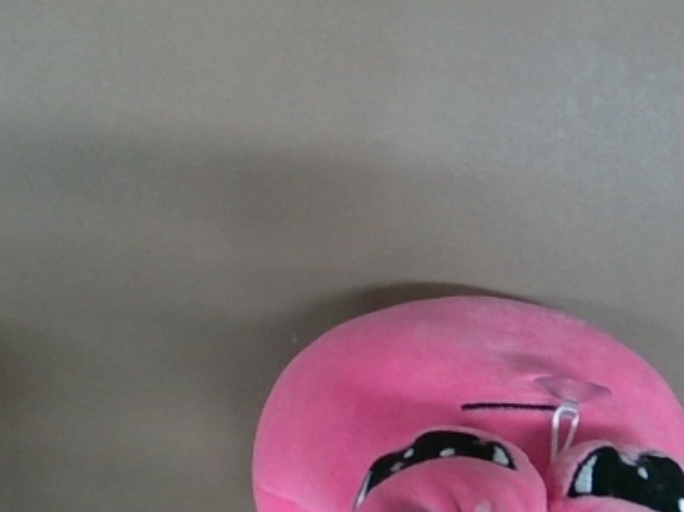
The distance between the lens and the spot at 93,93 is 356 millimetres.
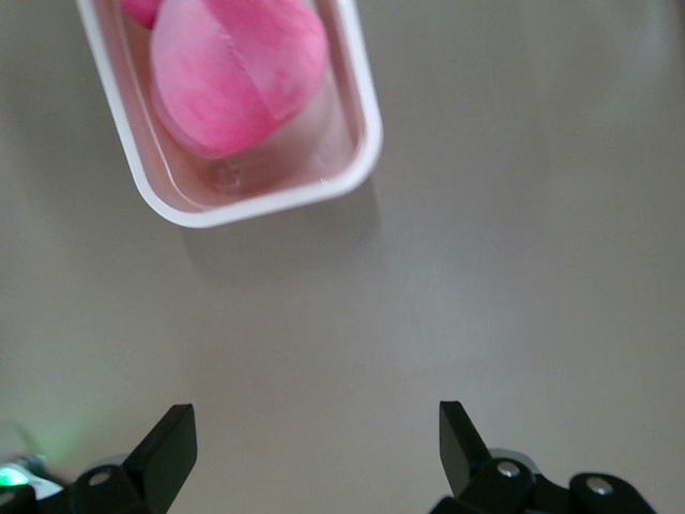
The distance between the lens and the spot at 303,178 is 516 millimetres.
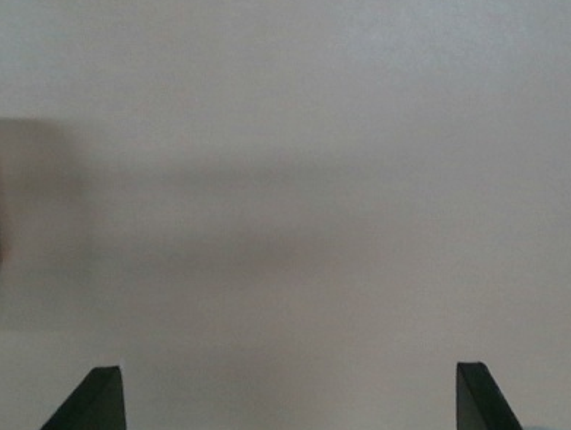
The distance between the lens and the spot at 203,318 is 692 millimetres.
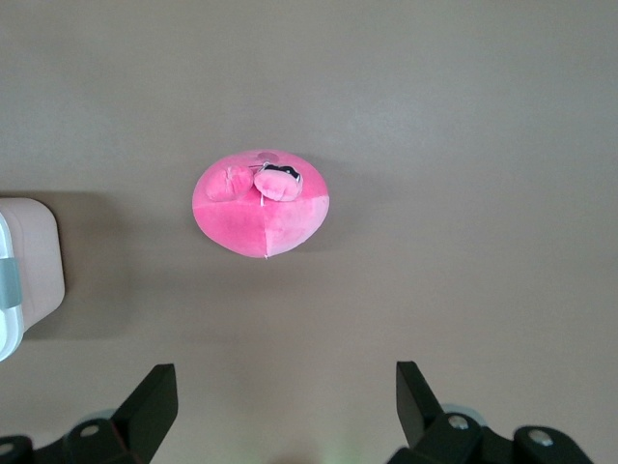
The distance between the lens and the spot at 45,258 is 567 millimetres.
